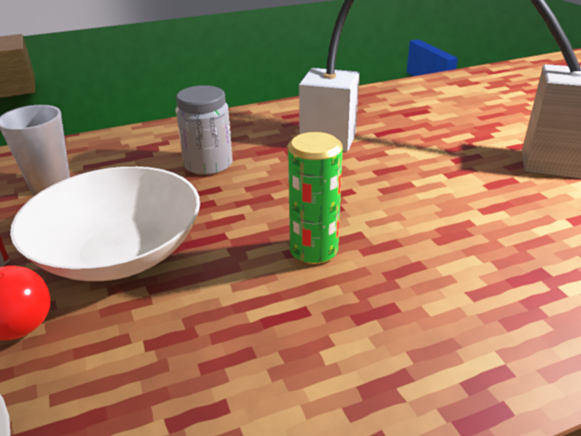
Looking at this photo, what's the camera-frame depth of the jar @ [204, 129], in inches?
27.8
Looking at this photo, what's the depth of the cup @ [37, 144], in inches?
26.3
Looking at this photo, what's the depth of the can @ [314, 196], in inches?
21.1
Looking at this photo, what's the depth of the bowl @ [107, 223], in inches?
25.5
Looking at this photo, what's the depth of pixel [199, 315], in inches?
20.7
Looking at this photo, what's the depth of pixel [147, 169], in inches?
25.9
